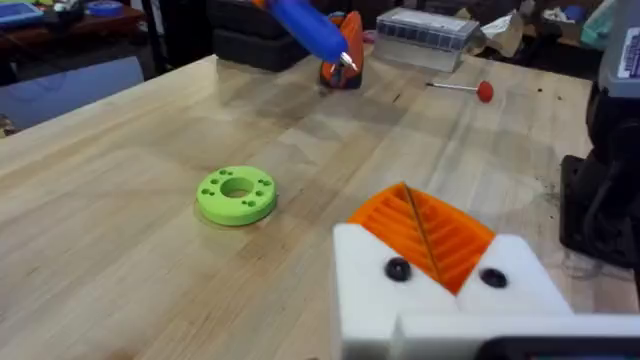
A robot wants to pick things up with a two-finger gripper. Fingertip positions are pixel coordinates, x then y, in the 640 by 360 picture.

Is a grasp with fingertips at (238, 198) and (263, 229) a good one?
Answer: Yes

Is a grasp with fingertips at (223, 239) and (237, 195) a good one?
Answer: Yes

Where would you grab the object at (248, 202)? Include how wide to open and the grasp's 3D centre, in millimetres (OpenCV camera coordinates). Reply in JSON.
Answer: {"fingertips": [[192, 205], [268, 219]], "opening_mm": 90, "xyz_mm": [-97, 32, 407]}

